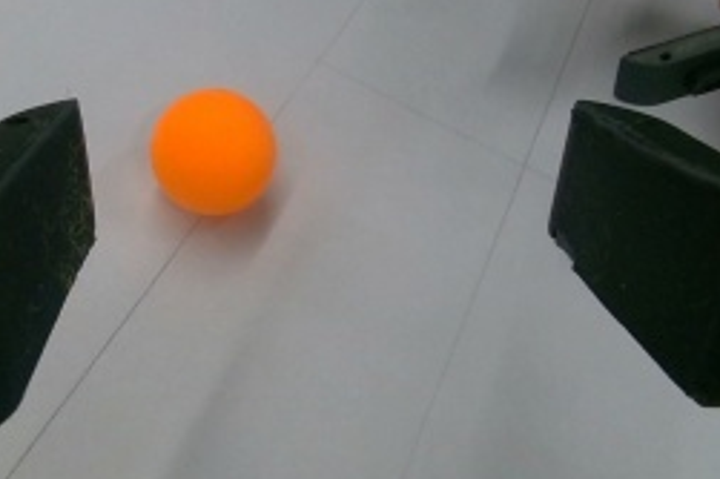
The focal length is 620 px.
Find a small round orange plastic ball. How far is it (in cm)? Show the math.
Location: (213, 139)
Edge pixels: (213, 90), (213, 213)
Span in the image = 213 - 90 = 123 px
Physical span ≈ 3.8 cm
Depth = focal length × physical span / span in the image = 620 × 3.8 / 123 = 19.2 cm
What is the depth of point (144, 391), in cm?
17.6
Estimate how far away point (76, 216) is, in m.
0.100
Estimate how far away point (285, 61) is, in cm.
25.4
